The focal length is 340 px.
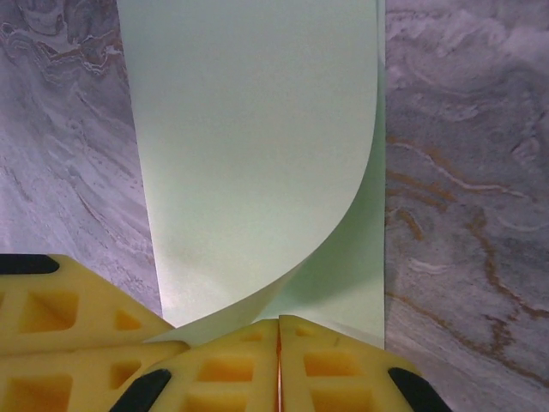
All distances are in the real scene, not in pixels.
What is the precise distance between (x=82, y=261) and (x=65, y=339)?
0.155 m

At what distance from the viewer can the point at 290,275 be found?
0.104m

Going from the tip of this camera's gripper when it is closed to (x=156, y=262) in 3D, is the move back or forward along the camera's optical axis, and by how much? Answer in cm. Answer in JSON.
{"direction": "forward", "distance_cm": 5.9}

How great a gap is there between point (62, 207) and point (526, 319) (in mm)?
227

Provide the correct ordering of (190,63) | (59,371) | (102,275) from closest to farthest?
1. (59,371)
2. (190,63)
3. (102,275)

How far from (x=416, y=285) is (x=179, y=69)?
0.332ft

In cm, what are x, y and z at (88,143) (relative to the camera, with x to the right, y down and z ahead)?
(-9.3, -3.1, 16.6)

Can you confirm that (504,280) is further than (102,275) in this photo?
No

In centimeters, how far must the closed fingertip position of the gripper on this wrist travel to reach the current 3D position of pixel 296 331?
1.4

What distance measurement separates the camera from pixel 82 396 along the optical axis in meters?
0.061

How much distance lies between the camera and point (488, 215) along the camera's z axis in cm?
7.0

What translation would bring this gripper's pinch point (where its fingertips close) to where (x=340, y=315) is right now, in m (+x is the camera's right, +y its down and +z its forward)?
(0.018, -0.003, 0.005)

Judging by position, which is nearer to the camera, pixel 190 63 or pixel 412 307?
pixel 412 307

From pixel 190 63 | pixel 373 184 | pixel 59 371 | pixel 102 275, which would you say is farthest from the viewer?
pixel 102 275

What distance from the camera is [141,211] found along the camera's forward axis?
150 mm

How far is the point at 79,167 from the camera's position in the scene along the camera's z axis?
17.8 cm

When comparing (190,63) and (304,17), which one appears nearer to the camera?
(304,17)

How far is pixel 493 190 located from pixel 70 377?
92mm

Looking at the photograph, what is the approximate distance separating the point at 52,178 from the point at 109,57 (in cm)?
10.2

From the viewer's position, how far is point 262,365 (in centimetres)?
6.6

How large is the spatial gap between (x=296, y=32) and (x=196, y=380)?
0.277 ft

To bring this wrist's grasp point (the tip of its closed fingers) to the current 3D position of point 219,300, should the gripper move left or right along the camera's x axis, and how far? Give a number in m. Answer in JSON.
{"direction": "left", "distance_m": 0.023}

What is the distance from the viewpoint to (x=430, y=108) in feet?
0.237

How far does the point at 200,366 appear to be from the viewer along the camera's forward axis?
67mm

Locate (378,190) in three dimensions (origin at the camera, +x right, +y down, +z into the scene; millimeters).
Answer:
(26, -4, 83)

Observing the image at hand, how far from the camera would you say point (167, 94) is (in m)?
0.123

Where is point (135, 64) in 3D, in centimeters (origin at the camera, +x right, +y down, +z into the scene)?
(-5.4, -5.5, 13.0)
